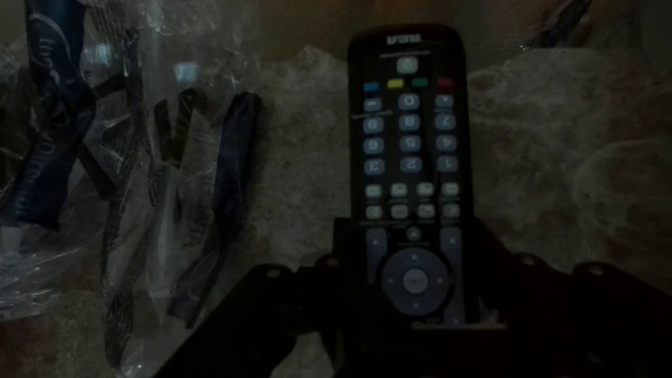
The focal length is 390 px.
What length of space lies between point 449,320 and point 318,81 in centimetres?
13.6

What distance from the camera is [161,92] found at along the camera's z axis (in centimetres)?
17.6

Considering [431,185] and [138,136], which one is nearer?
[431,185]

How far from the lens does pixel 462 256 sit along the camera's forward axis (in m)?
0.144

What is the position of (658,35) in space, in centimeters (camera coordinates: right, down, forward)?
(14.7, -7.2, 17.8)

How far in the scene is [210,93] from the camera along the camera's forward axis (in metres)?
0.194

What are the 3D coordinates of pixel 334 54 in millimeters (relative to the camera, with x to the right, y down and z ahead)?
(-2, -75, 210)

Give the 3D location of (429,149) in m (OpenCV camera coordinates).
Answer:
(0.035, -0.016, 0.148)

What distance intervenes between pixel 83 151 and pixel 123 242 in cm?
5.3

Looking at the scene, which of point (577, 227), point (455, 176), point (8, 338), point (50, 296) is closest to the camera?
point (455, 176)

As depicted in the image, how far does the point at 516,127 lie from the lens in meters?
0.185

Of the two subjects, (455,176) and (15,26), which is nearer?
(455,176)

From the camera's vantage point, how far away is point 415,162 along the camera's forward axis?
148 millimetres

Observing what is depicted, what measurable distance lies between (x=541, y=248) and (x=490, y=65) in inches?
3.61

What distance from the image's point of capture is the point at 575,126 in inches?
7.09

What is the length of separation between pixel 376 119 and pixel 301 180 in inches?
2.63

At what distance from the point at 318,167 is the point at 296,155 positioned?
0.014 metres

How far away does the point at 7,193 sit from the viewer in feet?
0.604

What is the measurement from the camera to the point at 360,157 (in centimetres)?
15.2

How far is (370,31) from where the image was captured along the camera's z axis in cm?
15.5

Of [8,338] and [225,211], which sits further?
[8,338]

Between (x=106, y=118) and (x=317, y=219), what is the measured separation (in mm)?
124

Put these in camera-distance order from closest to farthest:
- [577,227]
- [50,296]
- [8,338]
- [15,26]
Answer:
[577,227], [50,296], [8,338], [15,26]
